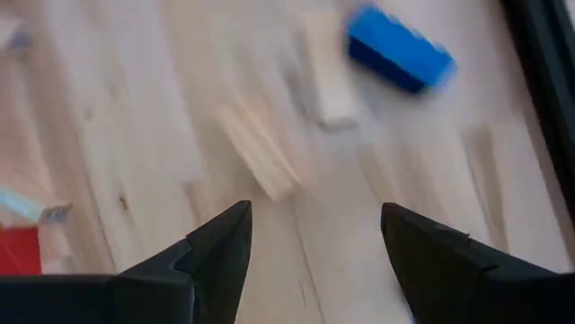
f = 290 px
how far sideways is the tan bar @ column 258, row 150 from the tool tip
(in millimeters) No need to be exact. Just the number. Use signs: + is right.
-35
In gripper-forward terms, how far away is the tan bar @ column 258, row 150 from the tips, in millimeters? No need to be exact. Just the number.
107
